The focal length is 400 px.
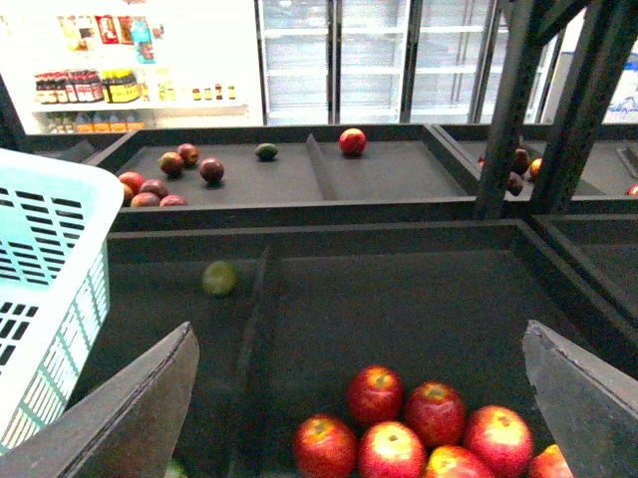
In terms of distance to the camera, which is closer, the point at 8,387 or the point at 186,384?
the point at 186,384

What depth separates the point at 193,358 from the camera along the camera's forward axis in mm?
98

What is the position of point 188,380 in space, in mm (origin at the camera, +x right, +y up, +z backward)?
(-31, -33, -94)

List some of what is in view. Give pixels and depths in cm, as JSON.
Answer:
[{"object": "basket", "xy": [50, 259], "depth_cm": 44.2}]

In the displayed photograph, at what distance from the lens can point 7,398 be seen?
225mm

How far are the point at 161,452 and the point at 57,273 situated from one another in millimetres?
444

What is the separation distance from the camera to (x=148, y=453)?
0.08 metres

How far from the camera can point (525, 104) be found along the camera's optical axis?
79.1 cm

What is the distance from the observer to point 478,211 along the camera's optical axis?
906 mm

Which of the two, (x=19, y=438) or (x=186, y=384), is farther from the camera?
(x=19, y=438)

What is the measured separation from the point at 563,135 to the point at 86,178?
0.88 metres

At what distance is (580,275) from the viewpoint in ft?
2.46

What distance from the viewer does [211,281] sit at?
2.355 feet

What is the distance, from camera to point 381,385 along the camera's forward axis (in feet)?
1.77

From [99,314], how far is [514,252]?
802 mm

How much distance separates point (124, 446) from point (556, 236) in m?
0.92

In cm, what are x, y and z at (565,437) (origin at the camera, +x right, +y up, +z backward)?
(5.2, -4.1, -8.4)

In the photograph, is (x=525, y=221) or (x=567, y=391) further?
(x=525, y=221)
